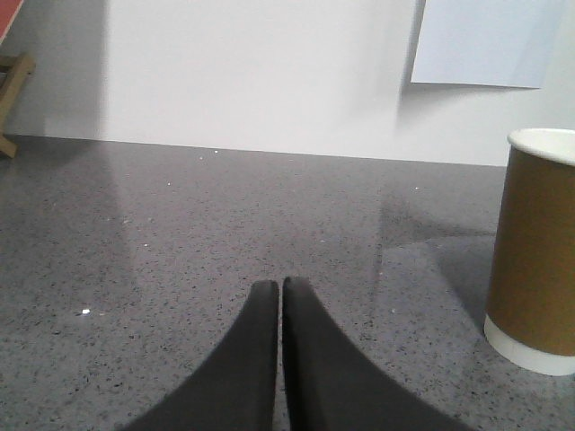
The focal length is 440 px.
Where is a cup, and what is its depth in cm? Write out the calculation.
Pixel: (535, 252)
Edge pixels: (529, 128), (529, 369)
Apparent span = 369 - 128 = 241 px
Actual span ≈ 15.0 cm
Depth = focal length · actual span / apparent span = 440 · 15.0 / 241 = 27.4 cm
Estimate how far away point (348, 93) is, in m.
0.625
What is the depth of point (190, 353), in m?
0.260
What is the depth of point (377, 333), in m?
0.282
